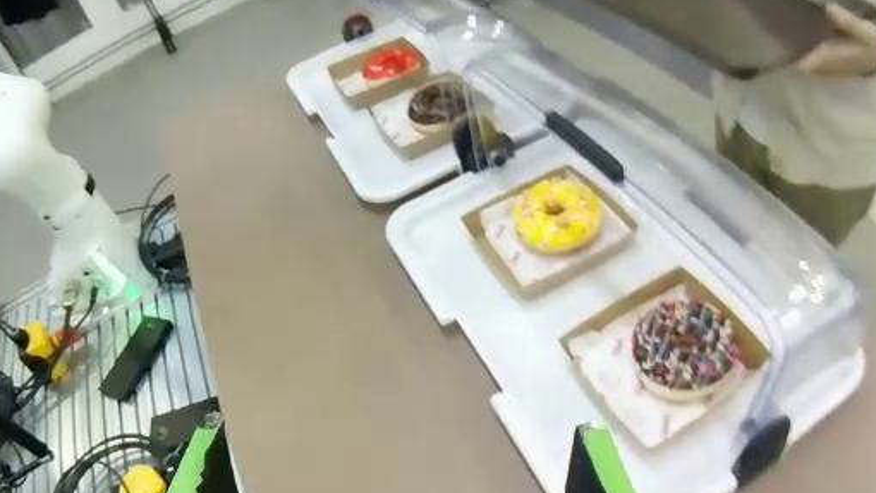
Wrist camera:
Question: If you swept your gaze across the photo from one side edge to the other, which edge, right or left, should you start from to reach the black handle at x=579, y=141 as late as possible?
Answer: Left

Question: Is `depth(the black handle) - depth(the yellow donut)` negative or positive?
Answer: Negative

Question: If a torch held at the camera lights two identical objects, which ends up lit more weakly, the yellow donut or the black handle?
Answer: The yellow donut

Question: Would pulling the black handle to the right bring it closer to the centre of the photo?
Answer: No

